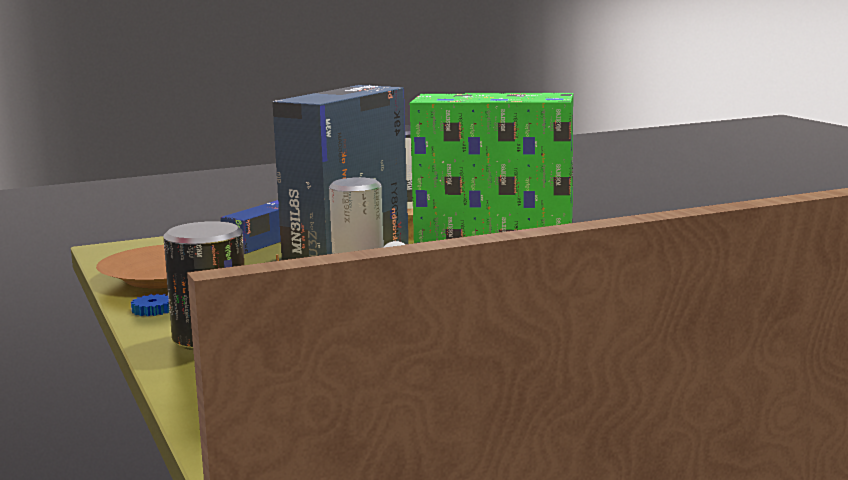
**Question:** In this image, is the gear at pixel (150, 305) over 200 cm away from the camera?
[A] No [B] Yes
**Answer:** [A] No

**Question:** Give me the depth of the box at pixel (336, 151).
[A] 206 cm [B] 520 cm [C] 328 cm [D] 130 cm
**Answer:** [D] 130 cm

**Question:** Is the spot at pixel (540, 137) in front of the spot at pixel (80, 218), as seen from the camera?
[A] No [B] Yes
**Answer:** [B] Yes

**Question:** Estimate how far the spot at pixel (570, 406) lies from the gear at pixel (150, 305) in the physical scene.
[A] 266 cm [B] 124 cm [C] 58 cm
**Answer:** [C] 58 cm

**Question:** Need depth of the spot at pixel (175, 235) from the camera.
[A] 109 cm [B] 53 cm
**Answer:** [A] 109 cm

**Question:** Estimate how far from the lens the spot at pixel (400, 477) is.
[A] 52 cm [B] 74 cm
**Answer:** [B] 74 cm

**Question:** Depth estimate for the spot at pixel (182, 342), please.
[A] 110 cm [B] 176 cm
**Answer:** [A] 110 cm

